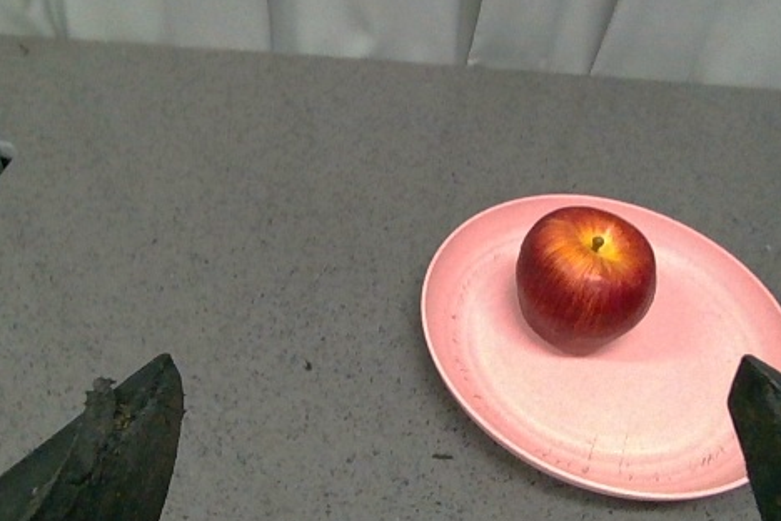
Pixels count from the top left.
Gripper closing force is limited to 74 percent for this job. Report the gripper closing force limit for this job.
74 percent
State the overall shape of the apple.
Roundish, narrowing toward the bottom
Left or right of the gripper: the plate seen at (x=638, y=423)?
Right, judging by the image.
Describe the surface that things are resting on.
It is a flat grey surface with dark speckles.
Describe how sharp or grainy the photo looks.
Fairly clear, slightly grainy
